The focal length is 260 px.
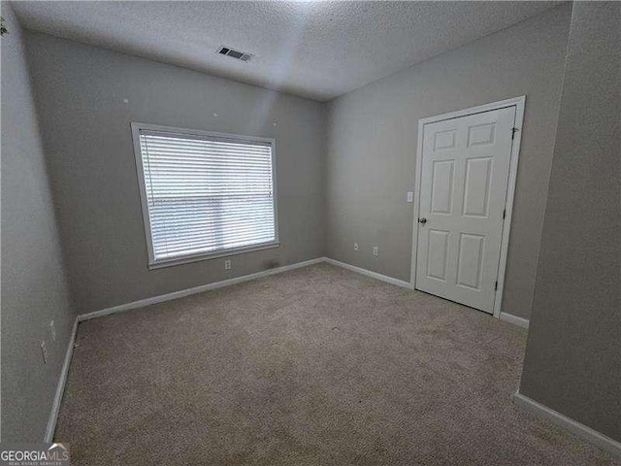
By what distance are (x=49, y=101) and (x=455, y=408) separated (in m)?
3.91

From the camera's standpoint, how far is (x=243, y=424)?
1.48 metres

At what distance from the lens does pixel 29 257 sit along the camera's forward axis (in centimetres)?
152

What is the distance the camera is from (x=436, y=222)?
3029 mm

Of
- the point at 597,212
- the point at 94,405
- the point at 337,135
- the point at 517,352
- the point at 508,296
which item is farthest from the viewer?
the point at 337,135

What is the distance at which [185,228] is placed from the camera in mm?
3189

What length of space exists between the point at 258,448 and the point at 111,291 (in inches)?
93.7

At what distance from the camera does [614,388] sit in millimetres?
1260

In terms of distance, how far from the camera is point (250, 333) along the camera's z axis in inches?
94.3

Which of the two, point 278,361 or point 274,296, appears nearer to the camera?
point 278,361

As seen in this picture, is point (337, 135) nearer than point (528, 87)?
No

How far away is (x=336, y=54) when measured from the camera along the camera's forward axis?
8.87ft

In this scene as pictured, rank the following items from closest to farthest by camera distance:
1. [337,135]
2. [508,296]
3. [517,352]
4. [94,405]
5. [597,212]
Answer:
[597,212] → [94,405] → [517,352] → [508,296] → [337,135]

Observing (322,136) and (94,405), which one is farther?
(322,136)

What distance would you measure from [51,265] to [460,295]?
3.74m

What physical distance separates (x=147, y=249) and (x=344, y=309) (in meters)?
2.28

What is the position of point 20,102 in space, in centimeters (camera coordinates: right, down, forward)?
(-198, -89, 182)

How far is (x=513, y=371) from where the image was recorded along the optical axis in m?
1.85

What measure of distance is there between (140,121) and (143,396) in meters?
2.54

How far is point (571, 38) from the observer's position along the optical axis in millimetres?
1260

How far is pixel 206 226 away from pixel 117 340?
149 cm

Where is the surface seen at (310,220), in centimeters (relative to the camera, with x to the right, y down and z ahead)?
(1, -20, 437)

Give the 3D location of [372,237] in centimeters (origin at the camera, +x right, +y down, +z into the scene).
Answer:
(88, 6, 379)
